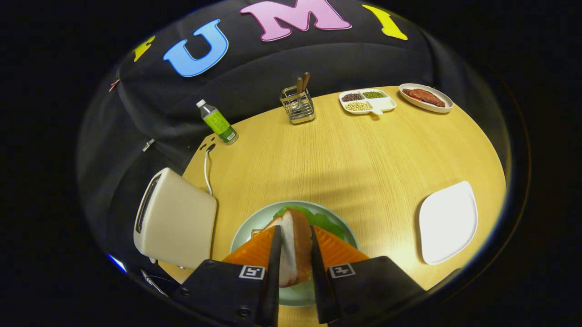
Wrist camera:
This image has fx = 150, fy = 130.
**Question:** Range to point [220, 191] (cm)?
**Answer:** Roughly 35.3 cm from the viewpoint.

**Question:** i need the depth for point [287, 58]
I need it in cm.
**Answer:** Roughly 40.0 cm from the viewpoint.

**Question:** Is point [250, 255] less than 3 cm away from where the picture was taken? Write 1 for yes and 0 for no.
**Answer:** 0

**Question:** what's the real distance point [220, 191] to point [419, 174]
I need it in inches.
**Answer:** About 17.5 in, straight-line.

